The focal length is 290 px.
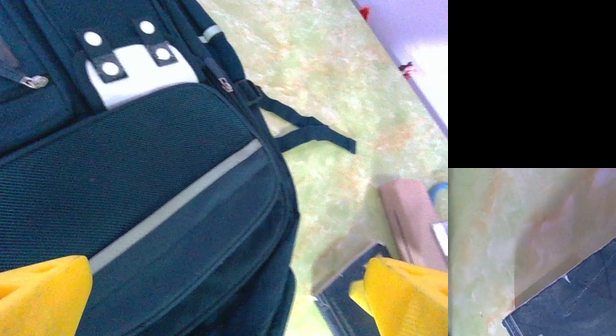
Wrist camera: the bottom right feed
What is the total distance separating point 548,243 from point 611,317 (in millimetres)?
38

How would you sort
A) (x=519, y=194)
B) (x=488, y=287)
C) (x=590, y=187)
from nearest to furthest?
(x=590, y=187), (x=519, y=194), (x=488, y=287)

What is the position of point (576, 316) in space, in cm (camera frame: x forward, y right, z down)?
(11.1, 1.7, 2.5)

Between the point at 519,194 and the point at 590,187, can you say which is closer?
the point at 590,187

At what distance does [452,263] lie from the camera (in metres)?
0.165

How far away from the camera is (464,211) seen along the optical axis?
15.0cm

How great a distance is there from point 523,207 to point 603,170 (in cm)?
4.0

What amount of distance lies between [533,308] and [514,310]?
0.036 feet

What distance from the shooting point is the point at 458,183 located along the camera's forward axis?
14.9 cm

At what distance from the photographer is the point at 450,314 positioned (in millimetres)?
175

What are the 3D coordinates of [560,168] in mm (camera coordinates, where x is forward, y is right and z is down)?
(110, 11, -32)

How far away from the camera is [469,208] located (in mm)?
147

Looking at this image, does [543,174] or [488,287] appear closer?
[543,174]

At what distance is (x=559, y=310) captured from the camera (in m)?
0.115

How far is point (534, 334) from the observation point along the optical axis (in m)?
0.125

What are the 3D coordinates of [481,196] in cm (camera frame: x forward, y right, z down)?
(14.0, -2.4, -2.7)

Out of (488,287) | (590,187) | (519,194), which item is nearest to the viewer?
(590,187)

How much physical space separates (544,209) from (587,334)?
0.170ft

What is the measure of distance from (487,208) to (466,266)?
0.036m

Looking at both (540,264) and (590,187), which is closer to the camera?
(590,187)

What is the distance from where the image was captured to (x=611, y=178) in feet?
0.322

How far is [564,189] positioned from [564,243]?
2.1cm

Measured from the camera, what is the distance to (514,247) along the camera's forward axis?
0.133m
